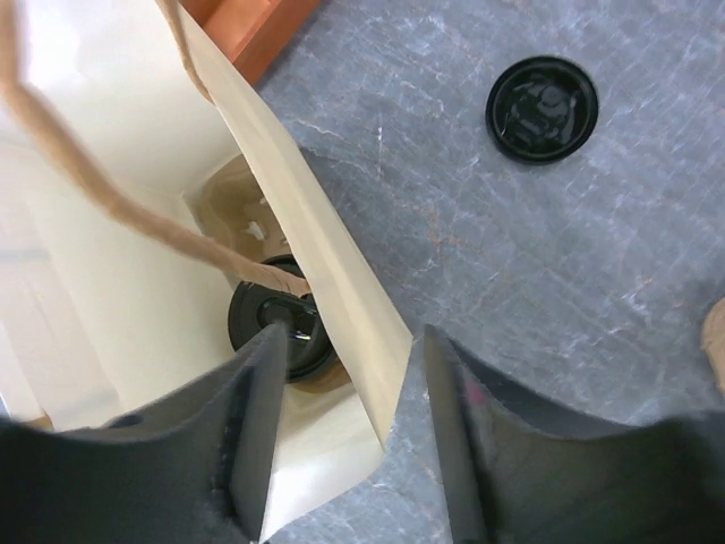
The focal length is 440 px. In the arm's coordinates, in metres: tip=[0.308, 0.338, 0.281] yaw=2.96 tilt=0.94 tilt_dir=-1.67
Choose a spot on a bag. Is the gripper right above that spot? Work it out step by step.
Bag: pixel (111, 317)
Where the gripper would land: (365, 329)
Error right in the picture ≈ -0.133 m
Error up in the picture ≈ 0.004 m
Picture right, in the arm's axes = (cos(yaw), sin(yaw)) = (cos(2.96), sin(2.96)) = (-0.984, 0.181)
Picture up, in the arm's axes = (-sin(yaw), cos(yaw)) = (-0.181, -0.984)
Move = error right × picture right + error up × picture up = -0.133 × (-0.984, 0.181) + 0.004 × (-0.181, -0.984) = (0.130, -0.028) m
New position = tip + move = (0.308, 0.338) + (0.130, -0.028) = (0.438, 0.310) m
Length of the move = √(0.130² + (-0.028)²) = 0.133 m
Lined up (within 0.02 m)? 0.133 ≥ 0.02, so no
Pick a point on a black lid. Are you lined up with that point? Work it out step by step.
Black lid: pixel (542, 108)
Where the gripper would land: (365, 329)
Error right in the picture ≈ 0.136 m
Error up in the picture ≈ 0.179 m
Picture right, in the arm's axes = (cos(yaw), sin(yaw)) = (cos(2.96), sin(2.96)) = (-0.984, 0.181)
Picture up, in the arm's axes = (-sin(yaw), cos(yaw)) = (-0.181, -0.984)
Move = error right × picture right + error up × picture up = 0.136 × (-0.984, 0.181) + 0.179 × (-0.181, -0.984) = (-0.166, -0.152) m
New position = tip + move = (0.308, 0.338) + (-0.166, -0.152) = (0.142, 0.186) m
Length of the move = √((-0.166)² + (-0.152)²) = 0.225 m
Lined up (within 0.02 m)? 0.225 ≥ 0.02, so no
